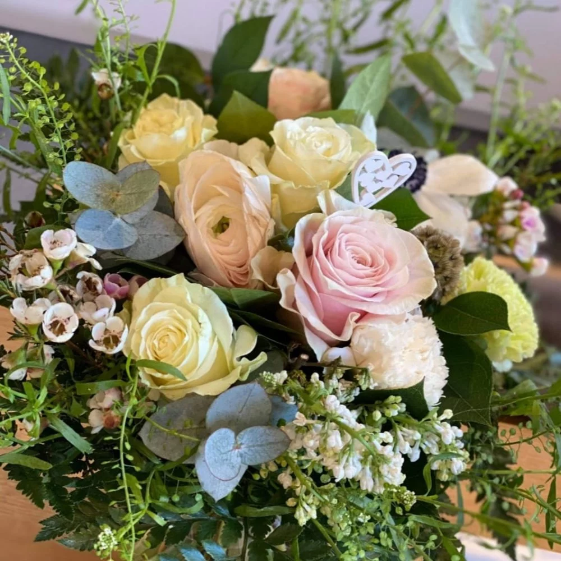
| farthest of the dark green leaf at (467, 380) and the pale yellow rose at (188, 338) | dark green leaf |
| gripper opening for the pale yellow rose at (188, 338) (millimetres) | 52 |
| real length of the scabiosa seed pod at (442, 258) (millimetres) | 31 |
